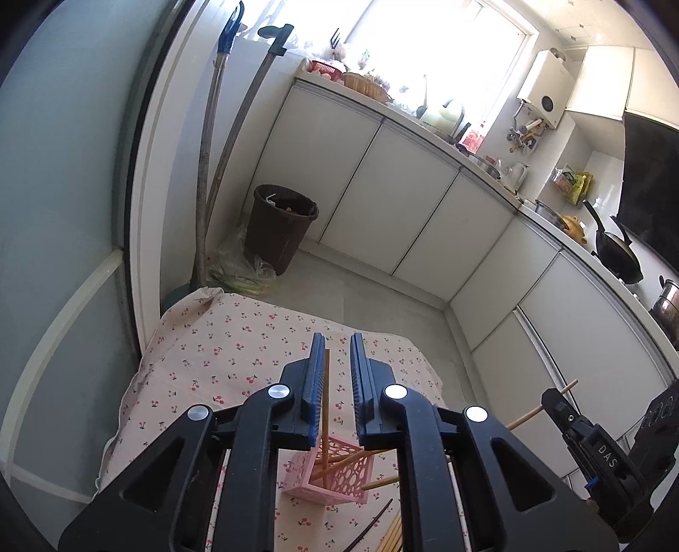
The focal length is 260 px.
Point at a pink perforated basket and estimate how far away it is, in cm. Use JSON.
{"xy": [345, 483], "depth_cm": 25.8}
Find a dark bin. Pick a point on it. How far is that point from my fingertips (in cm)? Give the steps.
Where the fingertips would meet: pixel (338, 345), depth ≈ 13.1 cm
Dark bin: pixel (276, 230), depth ≈ 89.4 cm
Ahead = object depth - fingertip depth = 89.4 - 13.1 = 76.3 cm
Right of the fingertips ≈ -21.9 cm
Down from the fingertips ≈ -19.9 cm
Total distance = √(ahead² + right² + down²) = √(76.3² + (-21.9)² + (-19.9)²) = 81.8 cm
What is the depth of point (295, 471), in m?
0.26
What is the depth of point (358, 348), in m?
0.11
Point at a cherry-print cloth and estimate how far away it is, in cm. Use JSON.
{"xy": [217, 347], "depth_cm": 39.6}
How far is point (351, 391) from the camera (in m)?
0.44
